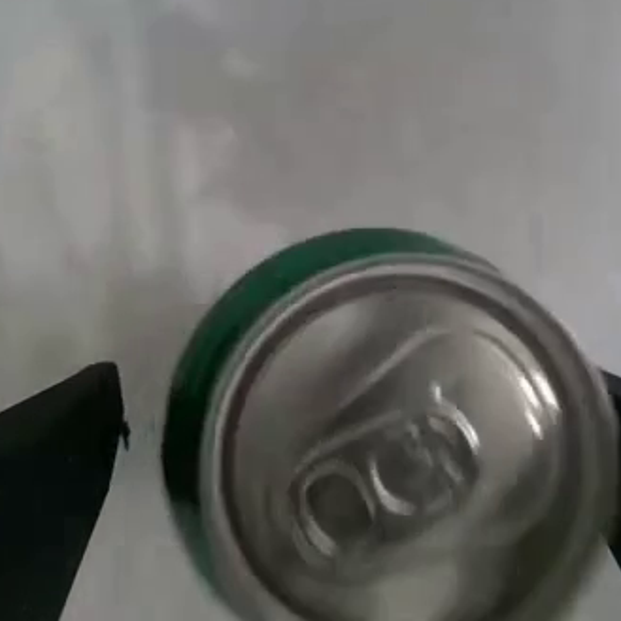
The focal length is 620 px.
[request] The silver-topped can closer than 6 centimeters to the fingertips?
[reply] yes
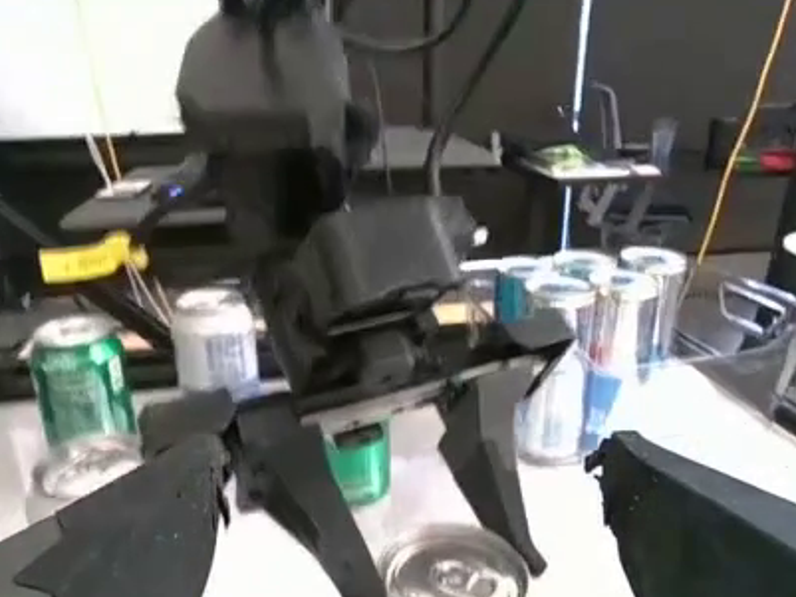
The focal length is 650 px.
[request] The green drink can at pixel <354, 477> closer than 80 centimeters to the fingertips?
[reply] yes
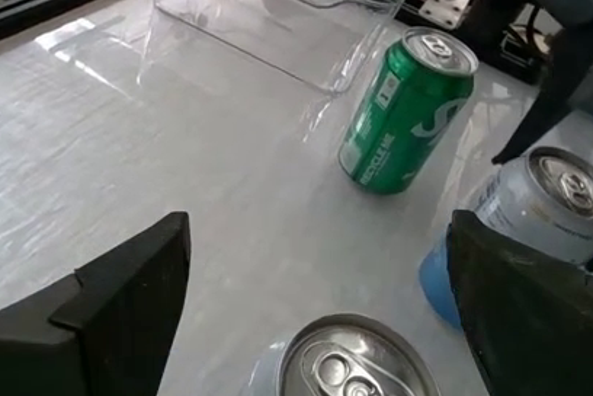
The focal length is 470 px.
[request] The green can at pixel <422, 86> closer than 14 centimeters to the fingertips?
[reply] no
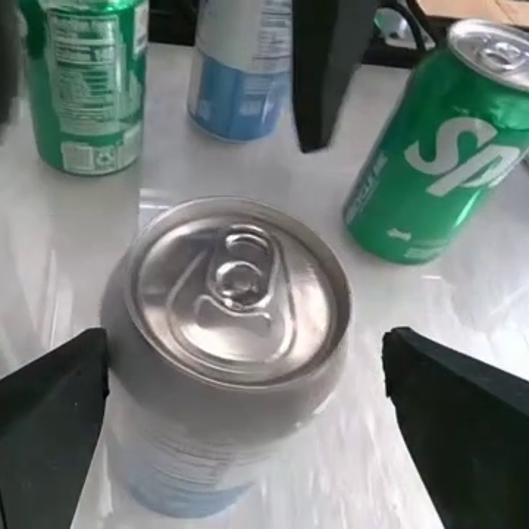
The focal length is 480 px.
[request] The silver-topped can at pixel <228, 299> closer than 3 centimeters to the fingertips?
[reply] yes
